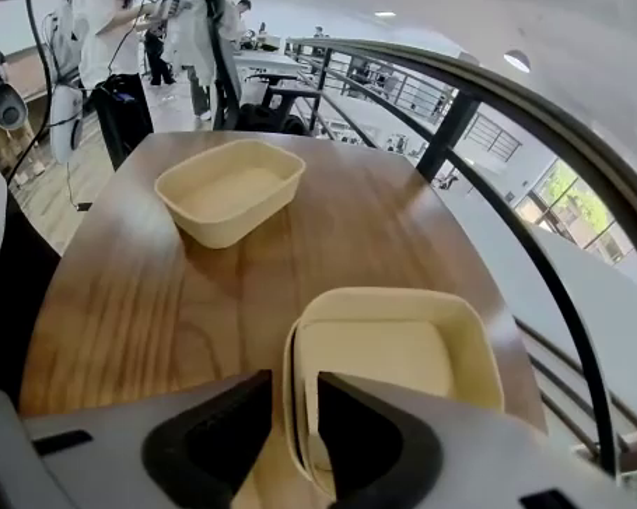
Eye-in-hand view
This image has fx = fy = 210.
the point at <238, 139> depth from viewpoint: 15 inches
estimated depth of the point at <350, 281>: 9 inches
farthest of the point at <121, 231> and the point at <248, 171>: the point at <248, 171>
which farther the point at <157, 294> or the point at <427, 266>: the point at <427, 266>
